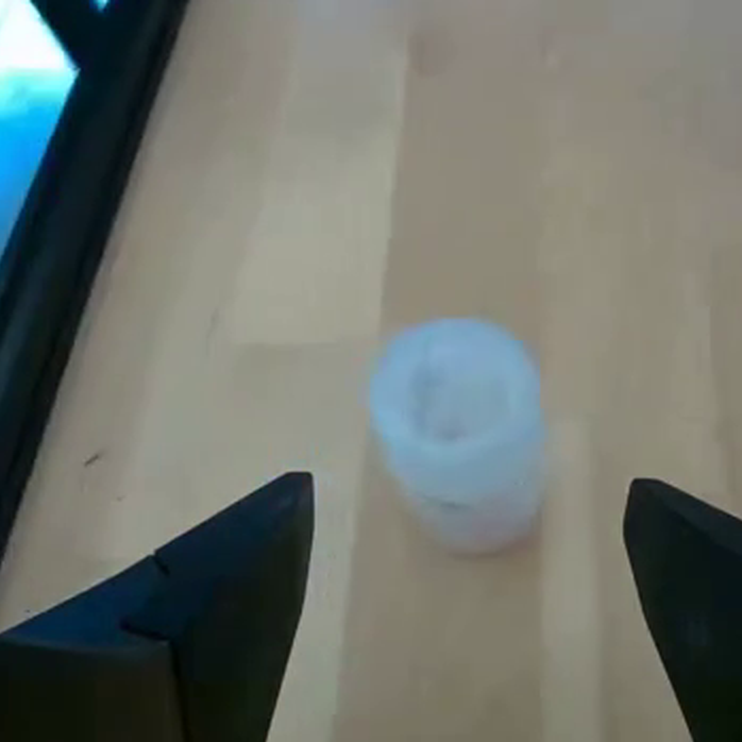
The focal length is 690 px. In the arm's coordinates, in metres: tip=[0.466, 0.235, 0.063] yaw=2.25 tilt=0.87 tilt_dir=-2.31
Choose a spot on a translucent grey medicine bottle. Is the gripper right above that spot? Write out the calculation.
Translucent grey medicine bottle: pixel (456, 432)
Spot straight below the gripper: (502, 598)
Offset right in the image ≈ -0.003 m
Offset up in the image ≈ 0.017 m
Image right, in the arm's axes = (cos(yaw), sin(yaw)) = (cos(2.25), sin(2.25)) = (-0.628, 0.778)
Image up, in the arm's axes = (-sin(yaw), cos(yaw)) = (-0.778, -0.628)
Move = offset right * image right + offset up * image up = -0.003 * (-0.628, 0.778) + 0.017 * (-0.778, -0.628) = (-0.011, -0.013) m
Goal = tip + move = (0.466, 0.235) + (-0.011, -0.013) = (0.455, 0.222) m
Length of the move = sqrt((-0.011)^2 + (-0.013)^2) = 0.017 m
Lined up (within 0.02 m)? 0.017 < 0.02, so yes
